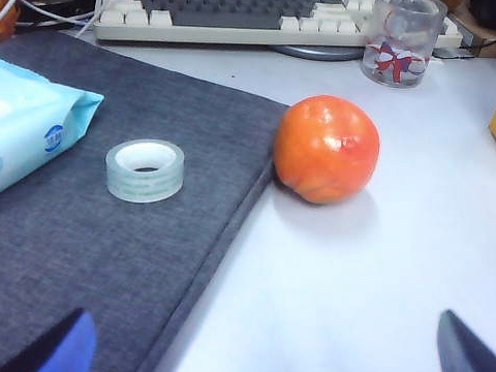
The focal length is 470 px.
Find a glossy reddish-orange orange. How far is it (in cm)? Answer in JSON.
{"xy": [328, 142], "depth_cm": 30.4}
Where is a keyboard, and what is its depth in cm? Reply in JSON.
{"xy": [162, 3], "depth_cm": 52.6}
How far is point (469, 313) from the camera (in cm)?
28.6
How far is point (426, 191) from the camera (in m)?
0.380
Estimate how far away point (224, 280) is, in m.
0.278
